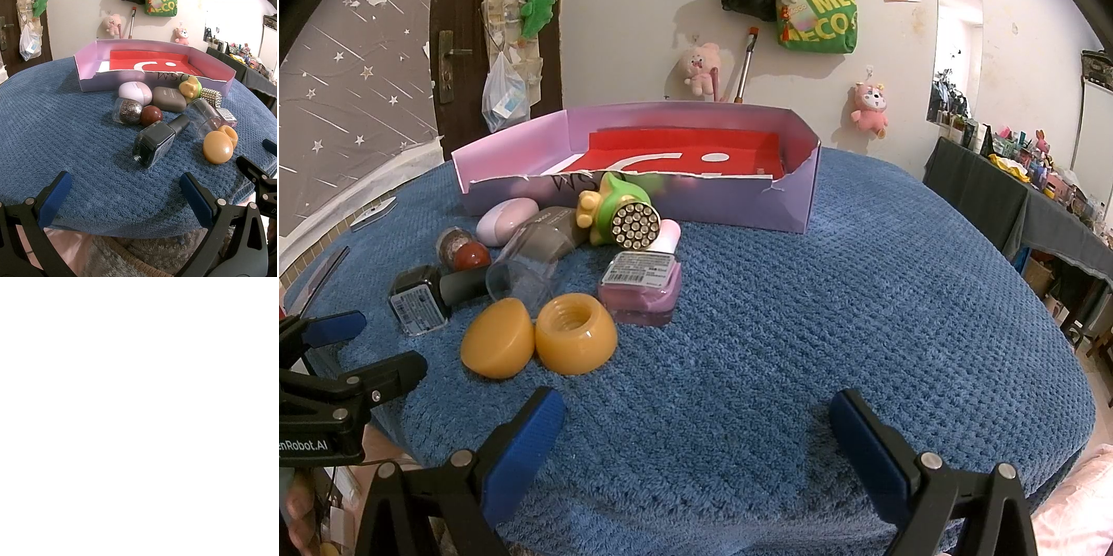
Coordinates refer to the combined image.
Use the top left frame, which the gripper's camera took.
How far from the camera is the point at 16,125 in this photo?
141 mm

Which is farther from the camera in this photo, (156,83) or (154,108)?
(156,83)

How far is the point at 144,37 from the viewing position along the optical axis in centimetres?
109.5

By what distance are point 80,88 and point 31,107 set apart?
10.0 centimetres

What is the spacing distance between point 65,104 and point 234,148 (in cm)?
25.2

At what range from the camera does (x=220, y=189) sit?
0.354 feet

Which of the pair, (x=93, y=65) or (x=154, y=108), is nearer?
(x=154, y=108)

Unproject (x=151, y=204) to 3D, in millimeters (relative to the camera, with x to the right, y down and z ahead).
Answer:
(12, 54, 98)

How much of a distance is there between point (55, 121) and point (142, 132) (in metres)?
0.12

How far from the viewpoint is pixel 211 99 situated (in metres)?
0.17

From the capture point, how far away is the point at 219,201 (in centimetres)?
6.7

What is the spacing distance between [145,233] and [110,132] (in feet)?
0.36

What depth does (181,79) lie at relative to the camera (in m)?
0.20

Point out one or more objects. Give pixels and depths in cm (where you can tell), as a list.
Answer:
- low purple box (92,85): 19.3 cm
- green-yellow toy (190,86): 17.5 cm
- dark nail polish bottle (156,143): 10.1 cm
- clear cup (205,117)
- glitter jar (128,111): 14.3 cm
- grey case (169,99): 17.3 cm

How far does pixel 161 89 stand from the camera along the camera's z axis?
189 mm

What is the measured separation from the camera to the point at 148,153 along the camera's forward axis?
104mm

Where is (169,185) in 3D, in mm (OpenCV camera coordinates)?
(28, 42, 111)

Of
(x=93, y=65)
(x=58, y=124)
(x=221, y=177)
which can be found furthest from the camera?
(x=93, y=65)
